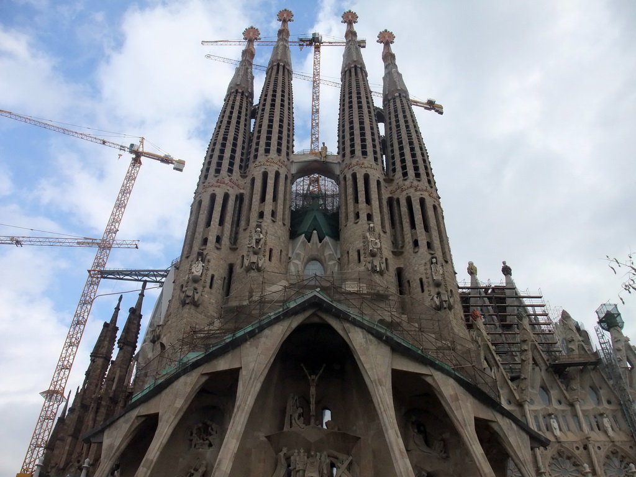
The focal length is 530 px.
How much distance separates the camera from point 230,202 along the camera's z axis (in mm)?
32031

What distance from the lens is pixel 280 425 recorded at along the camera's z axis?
24.1 metres

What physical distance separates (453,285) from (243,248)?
11.8 m

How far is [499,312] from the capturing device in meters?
38.0

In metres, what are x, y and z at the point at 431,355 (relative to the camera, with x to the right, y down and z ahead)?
(4.94, 5.10, 22.95)

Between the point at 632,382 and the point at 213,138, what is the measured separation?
96.1 ft

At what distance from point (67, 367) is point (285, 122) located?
2987 cm

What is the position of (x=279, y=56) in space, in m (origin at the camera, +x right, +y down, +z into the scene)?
(-3.14, -15.00, 43.38)

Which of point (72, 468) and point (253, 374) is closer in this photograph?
point (253, 374)

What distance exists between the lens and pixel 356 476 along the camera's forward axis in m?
22.3

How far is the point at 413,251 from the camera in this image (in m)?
29.8

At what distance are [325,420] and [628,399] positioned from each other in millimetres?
16386

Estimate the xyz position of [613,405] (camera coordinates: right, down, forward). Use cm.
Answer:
(1602, 903, 2853)

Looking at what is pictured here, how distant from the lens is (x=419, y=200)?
105 feet

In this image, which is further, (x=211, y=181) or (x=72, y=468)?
(x=211, y=181)

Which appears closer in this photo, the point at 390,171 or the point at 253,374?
the point at 253,374

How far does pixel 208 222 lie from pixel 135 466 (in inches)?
536

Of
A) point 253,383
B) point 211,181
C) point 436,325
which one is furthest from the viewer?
point 211,181

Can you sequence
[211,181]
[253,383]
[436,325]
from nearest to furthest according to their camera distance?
[253,383]
[436,325]
[211,181]

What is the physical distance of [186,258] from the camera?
2902cm

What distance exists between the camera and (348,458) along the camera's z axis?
2255 cm

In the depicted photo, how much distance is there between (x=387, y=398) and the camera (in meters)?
20.9

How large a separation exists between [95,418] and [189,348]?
895 cm
